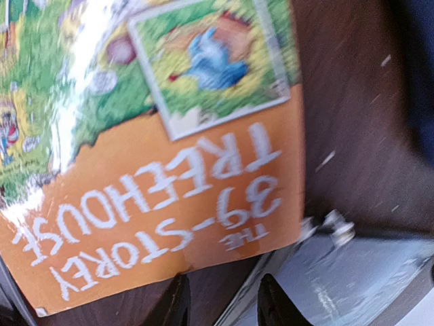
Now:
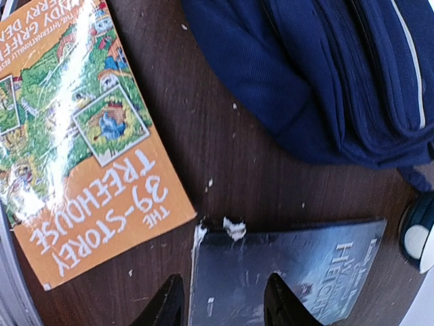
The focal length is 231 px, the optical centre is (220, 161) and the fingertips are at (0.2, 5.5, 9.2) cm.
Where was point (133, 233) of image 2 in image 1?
[198, 255]
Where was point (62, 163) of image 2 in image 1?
[83, 116]
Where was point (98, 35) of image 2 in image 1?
out of view
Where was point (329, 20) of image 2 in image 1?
out of view
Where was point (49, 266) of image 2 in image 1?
[44, 284]
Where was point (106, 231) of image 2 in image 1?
[152, 248]
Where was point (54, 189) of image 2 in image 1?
[60, 166]
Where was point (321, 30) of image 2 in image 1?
out of view
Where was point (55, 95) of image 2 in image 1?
out of view
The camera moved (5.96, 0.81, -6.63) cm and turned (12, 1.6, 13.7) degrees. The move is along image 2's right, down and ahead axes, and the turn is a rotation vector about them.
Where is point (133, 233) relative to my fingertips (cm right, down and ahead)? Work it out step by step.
In image 1: (198, 255)
Lens distortion: large, but it mostly cancels out here
Corrected for the turn = (198, 255) rotated by (-12, -1.6, -13.7) degrees = (220, 321)
Shift in y = 321 - 233 = 88 px
Pixels from centre = 321 - 161 = 160 px
Depth = (focal length * move down - pixels from centre * move ahead) / shift = (231 * 0.81 - 160 * (-6.63)) / 88 = (187.11 - (-1060.8)) / 88 = 1247.91 / 88 = 14.2 cm
Right of the camera: about -5.8 cm
Down from the camera: about 4.8 cm
From the fingertips = (right, down, depth) - fingertips = (-5.8, 4.8, 14.2) - (0.2, 5.5, 9.2) = (-6.0, -0.7, 5.0) cm
Between the fingers? no
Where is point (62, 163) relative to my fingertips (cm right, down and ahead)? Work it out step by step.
In image 1: (83, 116)
Lens distortion: large, but it mostly cancels out here
Corrected for the turn = (83, 116) rotated by (-12, -1.6, -13.7) degrees = (74, 199)
Shift in y = 199 - 163 = 36 px
Pixels from centre = 199 - 161 = 38 px
Depth = (focal length * move down - pixels from centre * move ahead) / shift = (231 * 0.81 - 38 * (-6.63)) / 36 = (187.11 - (-251.94)) / 36 = 439.05 / 36 = 12.2 cm
Right of the camera: about -10.0 cm
Down from the camera: about 0.1 cm
From the fingertips = (right, down, depth) - fingertips = (-10.0, 0.1, 12.2) - (0.2, 5.5, 9.2) = (-10.2, -5.4, 3.0) cm
Between the fingers? no
